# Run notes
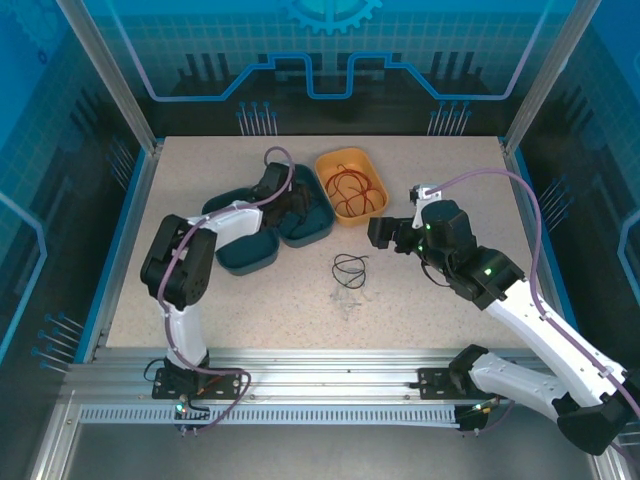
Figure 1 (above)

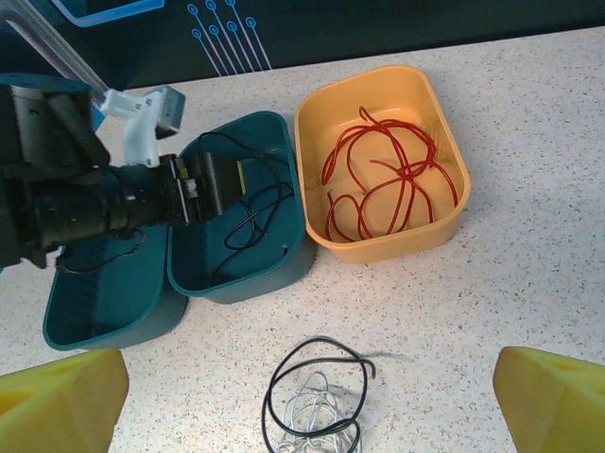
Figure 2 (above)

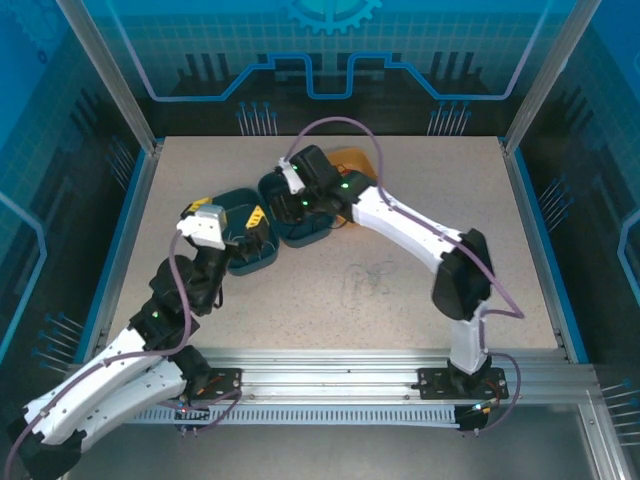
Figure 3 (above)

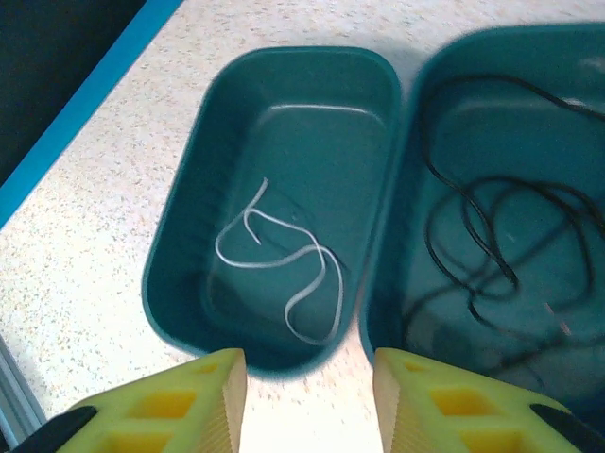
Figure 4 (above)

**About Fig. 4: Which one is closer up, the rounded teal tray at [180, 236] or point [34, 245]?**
the rounded teal tray at [180, 236]

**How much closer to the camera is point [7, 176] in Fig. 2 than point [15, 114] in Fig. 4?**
22.2 cm

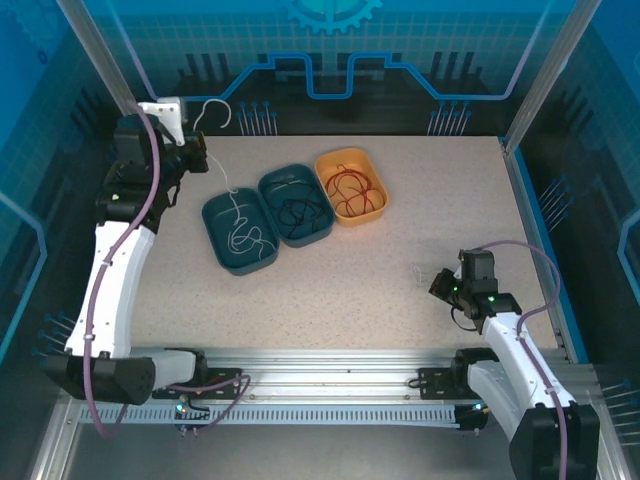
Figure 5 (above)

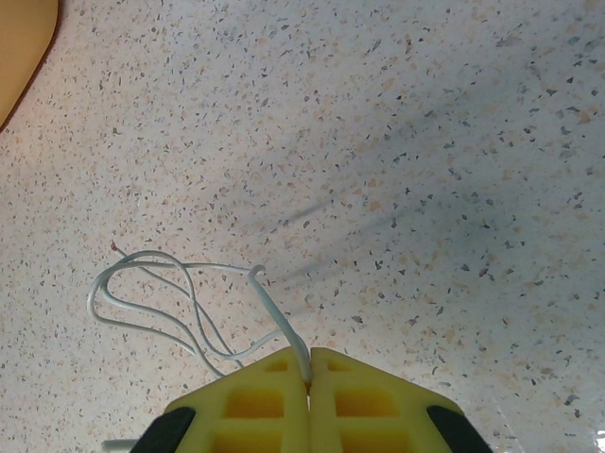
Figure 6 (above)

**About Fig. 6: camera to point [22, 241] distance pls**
~24.4 cm

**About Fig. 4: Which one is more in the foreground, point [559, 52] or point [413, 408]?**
point [413, 408]

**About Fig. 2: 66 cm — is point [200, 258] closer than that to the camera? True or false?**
true

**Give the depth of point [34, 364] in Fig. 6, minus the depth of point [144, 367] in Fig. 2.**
-19.4 cm

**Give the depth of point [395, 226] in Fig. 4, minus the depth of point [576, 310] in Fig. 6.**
13.7 cm

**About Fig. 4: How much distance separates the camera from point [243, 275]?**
~32.4 cm

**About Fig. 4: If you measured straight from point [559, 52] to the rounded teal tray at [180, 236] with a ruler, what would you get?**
~30.2 cm

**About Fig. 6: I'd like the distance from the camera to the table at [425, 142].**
~13.6 cm

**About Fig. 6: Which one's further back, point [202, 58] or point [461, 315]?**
point [202, 58]

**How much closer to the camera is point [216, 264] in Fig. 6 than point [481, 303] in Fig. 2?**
16.8 cm

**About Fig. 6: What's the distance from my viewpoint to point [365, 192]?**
~14.5 cm

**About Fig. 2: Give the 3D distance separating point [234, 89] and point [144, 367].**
~48.1 cm

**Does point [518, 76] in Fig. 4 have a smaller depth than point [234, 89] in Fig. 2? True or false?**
true

